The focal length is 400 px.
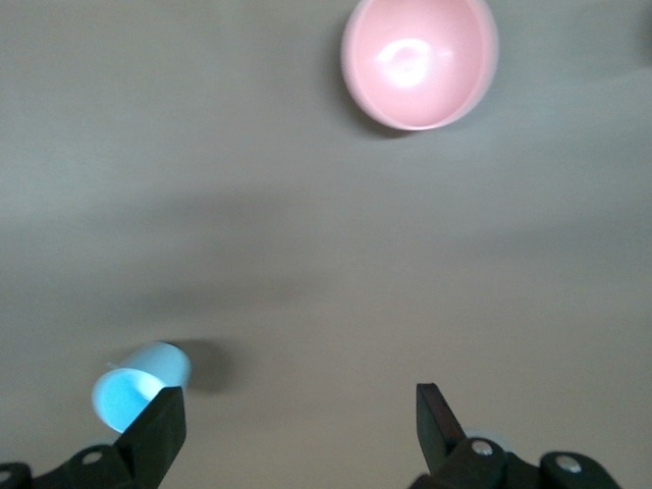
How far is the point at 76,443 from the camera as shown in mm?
499

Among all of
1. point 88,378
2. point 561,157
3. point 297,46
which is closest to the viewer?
point 297,46

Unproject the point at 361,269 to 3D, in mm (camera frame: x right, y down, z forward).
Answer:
(38, 27, 454)

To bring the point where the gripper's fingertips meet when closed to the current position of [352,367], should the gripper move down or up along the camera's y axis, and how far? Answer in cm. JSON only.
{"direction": "down", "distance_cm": 8.9}

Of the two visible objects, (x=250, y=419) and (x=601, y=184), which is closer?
(x=601, y=184)

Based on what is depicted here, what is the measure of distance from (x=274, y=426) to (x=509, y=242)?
365 mm

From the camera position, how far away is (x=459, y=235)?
448 mm

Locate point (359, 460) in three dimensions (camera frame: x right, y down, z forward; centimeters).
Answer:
(4.0, 28.2, 51.3)

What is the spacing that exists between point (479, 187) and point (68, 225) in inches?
18.05

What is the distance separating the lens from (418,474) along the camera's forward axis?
0.52 m

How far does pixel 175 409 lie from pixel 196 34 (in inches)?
15.05

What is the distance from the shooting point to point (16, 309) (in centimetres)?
45.6

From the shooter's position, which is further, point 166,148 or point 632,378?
point 632,378

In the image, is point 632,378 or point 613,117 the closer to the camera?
point 613,117

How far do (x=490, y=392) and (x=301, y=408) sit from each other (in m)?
0.24

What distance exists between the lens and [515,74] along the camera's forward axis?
411 millimetres

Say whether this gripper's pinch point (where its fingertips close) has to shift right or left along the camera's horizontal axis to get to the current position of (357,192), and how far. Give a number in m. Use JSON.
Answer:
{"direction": "right", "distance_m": 0.042}

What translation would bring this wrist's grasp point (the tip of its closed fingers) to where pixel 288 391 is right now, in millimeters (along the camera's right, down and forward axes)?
(-38, 121, 325)

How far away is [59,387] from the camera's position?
0.48 metres

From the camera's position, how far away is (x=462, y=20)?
0.37m

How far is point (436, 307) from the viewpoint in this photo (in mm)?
467

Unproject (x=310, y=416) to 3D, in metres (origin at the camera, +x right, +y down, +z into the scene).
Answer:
(-0.023, 0.215, 0.497)

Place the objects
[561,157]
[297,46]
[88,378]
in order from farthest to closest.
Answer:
1. [88,378]
2. [561,157]
3. [297,46]

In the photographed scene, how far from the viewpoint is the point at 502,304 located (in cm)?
46.7

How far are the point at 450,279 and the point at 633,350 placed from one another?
0.835 ft

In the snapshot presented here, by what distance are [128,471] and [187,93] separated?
0.39m

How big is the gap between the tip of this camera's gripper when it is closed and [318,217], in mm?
291
